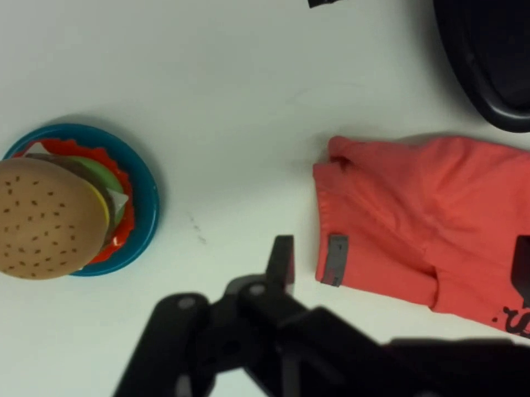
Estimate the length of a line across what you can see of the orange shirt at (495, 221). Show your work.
Physical size ~ 13.2 cm
Edges: (492, 143), (500, 330)
Apparent size = sqrt((500 - 492)**2 + (330 - 143)**2) = 187 px
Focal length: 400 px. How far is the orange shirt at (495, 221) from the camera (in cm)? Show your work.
Distance from the camera = focal length * physical size / apparent size = 400 * 13.2 / 187 = 28.2 cm
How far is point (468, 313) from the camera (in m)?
0.28
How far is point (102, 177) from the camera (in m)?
0.23
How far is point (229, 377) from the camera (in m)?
0.29
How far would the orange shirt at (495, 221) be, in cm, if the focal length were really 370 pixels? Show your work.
Distance from the camera = focal length * physical size / apparent size = 370 * 13.2 / 187 = 26.1 cm
